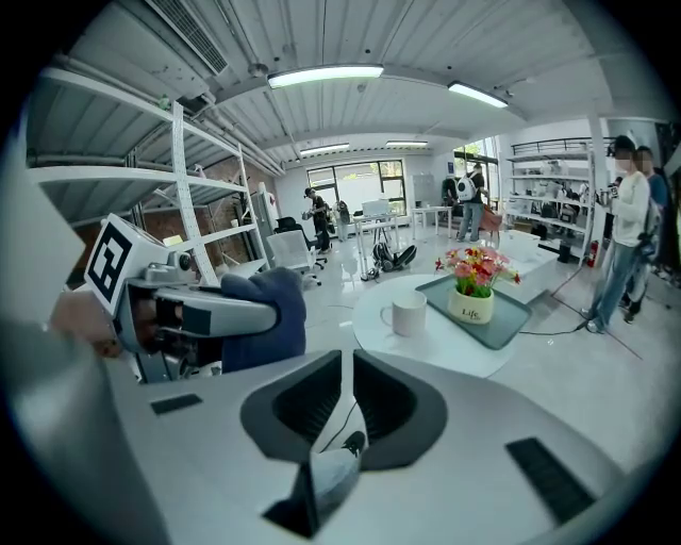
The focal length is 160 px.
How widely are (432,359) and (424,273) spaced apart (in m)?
1.96

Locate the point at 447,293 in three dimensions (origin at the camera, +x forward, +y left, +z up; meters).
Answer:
(0.493, -0.344, -0.081)

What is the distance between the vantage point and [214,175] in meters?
1.63

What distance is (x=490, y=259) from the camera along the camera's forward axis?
0.30 m

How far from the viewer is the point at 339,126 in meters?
2.75

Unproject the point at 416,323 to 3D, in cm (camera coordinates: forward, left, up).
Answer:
(35.2, -16.6, -12.7)

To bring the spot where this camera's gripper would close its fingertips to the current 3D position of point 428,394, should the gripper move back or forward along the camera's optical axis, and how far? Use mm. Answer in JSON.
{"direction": "back", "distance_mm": 56}

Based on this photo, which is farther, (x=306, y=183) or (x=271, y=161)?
(x=306, y=183)

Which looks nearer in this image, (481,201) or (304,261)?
(304,261)

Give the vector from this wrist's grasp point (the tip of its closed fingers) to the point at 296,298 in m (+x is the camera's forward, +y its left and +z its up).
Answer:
(0.031, 0.036, 0.027)

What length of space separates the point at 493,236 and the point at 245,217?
458.2 centimetres

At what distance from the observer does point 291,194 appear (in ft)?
14.43

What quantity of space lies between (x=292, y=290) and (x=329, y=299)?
1.73m

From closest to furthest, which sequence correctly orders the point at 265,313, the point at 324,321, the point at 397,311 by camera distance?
the point at 265,313
the point at 397,311
the point at 324,321

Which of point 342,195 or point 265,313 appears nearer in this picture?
point 265,313

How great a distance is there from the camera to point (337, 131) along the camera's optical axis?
9.275 feet

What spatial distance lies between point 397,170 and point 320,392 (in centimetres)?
580.9

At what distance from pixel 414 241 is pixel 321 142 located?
3.20 metres

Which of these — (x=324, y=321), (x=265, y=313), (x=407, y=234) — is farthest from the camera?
(x=407, y=234)

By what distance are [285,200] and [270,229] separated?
2601mm

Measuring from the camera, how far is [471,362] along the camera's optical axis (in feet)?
0.82

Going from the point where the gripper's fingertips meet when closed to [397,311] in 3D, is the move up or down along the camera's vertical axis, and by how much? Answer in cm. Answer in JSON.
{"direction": "down", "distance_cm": 4.6}

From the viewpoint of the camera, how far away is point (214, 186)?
97.4cm

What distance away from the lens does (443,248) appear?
2786mm

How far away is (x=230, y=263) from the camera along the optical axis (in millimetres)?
1791

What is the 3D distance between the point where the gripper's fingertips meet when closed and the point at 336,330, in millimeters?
1333

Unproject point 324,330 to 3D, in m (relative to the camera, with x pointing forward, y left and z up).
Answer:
(1.363, 0.192, -0.539)
